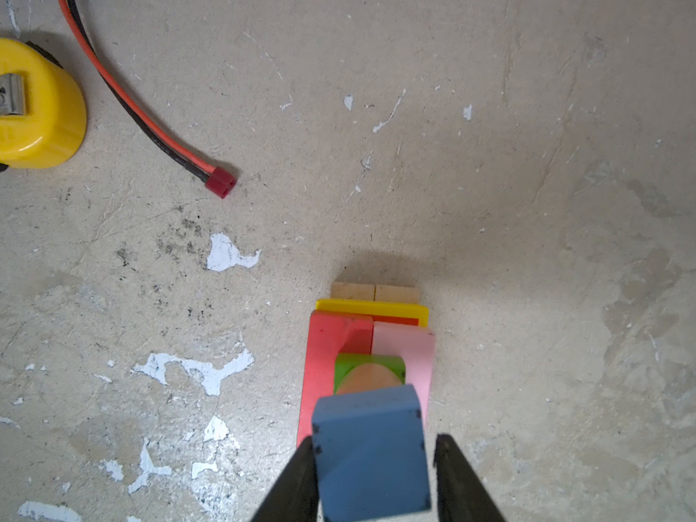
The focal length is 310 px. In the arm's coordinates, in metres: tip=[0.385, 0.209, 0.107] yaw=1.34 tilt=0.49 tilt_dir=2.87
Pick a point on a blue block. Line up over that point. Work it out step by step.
Blue block: at (372, 472)
Going straight down, the gripper lands at: (372, 455)
Gap right in the image: about 0.000 m
Gap up in the image: about 0.002 m
Image right, in the arm's axes = (cos(yaw), sin(yaw)) = (cos(1.34), sin(1.34)) = (0.229, 0.973)
Image up, in the arm's axes = (-sin(yaw), cos(yaw)) = (-0.973, 0.229)
Move = gap right * image right + gap up * image up = 0.000 * (0.229, 0.973) + 0.002 * (-0.973, 0.229) = (-0.002, 0.000) m
Goal = tip + move = (0.385, 0.209) + (-0.002, 0.000) = (0.383, 0.209) m
Distance to move = sqrt((-0.002)^2 + 0.000^2) = 0.002 m
Lined up to begin with (within 0.02 m)? 0.002 < 0.02, so yes
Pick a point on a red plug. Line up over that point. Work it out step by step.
Red plug: at (220, 182)
Going straight down, the gripper lands at: (372, 455)
Gap right in the image: about -0.084 m
Gap up in the image: about 0.103 m
Image right, in the arm's axes = (cos(yaw), sin(yaw)) = (cos(1.34), sin(1.34)) = (0.229, 0.973)
Image up, in the arm's axes = (-sin(yaw), cos(yaw)) = (-0.973, 0.229)
Move = gap right * image right + gap up * image up = -0.084 * (0.229, 0.973) + 0.103 * (-0.973, 0.229) = (-0.119, -0.058) m
Goal = tip + move = (0.385, 0.209) + (-0.119, -0.058) = (0.266, 0.151) m
Distance to move = sqrt((-0.119)^2 + (-0.058)^2) = 0.132 m
Lined up to begin with (within 0.02 m)? 0.132 >= 0.02, so no
